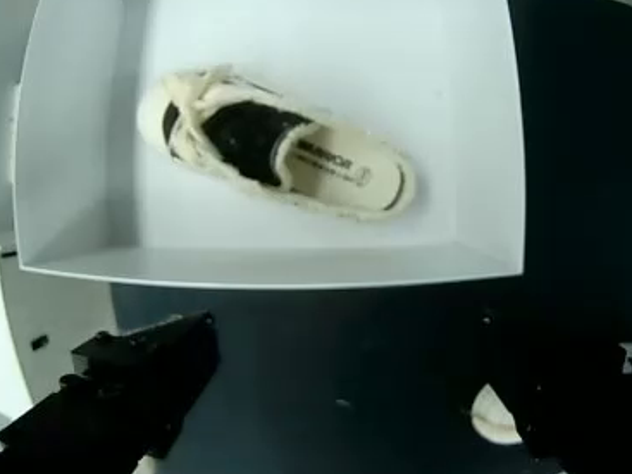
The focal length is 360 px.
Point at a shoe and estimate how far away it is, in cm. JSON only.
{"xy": [219, 123], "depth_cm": 28.2}
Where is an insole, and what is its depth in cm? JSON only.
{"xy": [338, 166], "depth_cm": 31.3}
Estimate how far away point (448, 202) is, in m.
0.345
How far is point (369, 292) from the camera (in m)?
0.346
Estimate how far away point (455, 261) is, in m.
0.255
